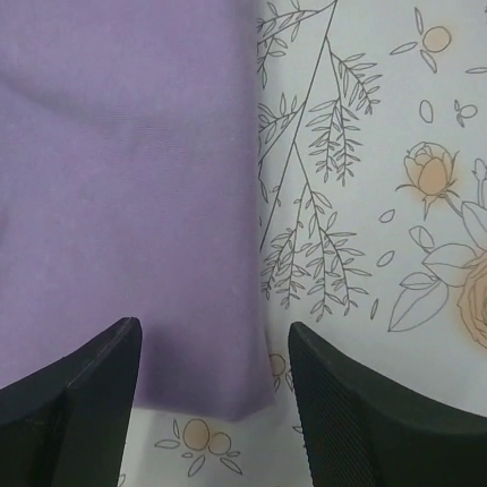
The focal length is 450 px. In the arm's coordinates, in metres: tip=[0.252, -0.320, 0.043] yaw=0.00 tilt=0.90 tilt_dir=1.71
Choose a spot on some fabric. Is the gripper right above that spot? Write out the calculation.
Fabric: at (59, 159)
Where the gripper would land: (217, 325)
Offset right in the picture ≈ -0.068 m
Offset up in the picture ≈ 0.066 m
Picture right, in the arm's axes = (cos(yaw), sin(yaw)) = (cos(0.00), sin(0.00)) = (1.000, 0.000)
Picture up, in the arm's axes = (-sin(yaw), cos(yaw)) = (0.000, 1.000)
Move = offset right × picture right + offset up × picture up = -0.068 × (1.000, 0.000) + 0.066 × (0.000, 1.000) = (-0.068, 0.066) m
Goal = tip + move = (0.252, -0.320) + (-0.068, 0.066) = (0.184, -0.254) m
Length of the move = √((-0.068)² + 0.066²) = 0.095 m
Lined up (within 0.02 m)? 0.095 ≥ 0.02, so no
